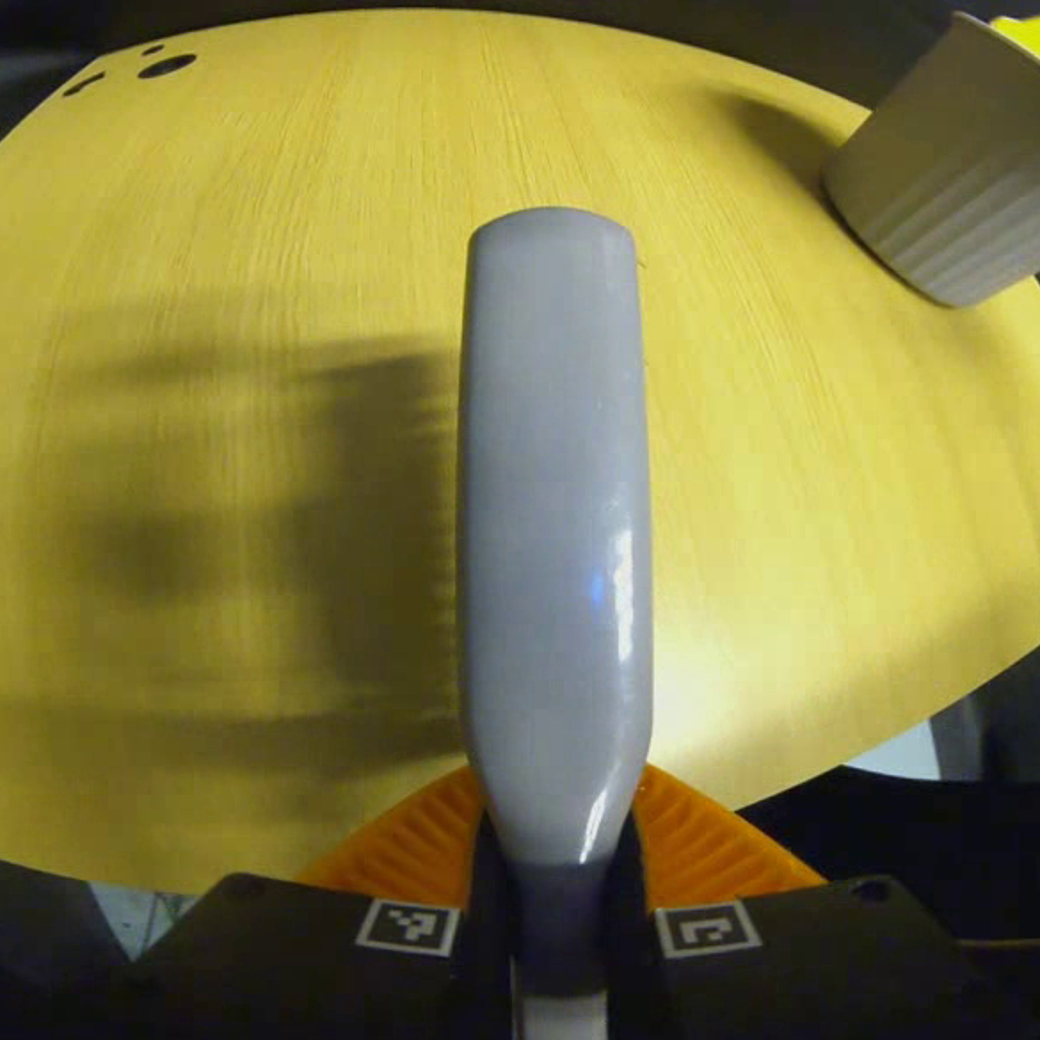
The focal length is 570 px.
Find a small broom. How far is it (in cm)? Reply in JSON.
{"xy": [555, 532], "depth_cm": 8.8}
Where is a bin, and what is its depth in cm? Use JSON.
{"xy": [982, 176], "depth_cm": 18.7}
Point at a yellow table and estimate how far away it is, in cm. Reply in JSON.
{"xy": [173, 390], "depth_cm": 16.4}
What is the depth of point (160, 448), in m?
0.158
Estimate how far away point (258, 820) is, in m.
0.138
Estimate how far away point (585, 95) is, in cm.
26.2
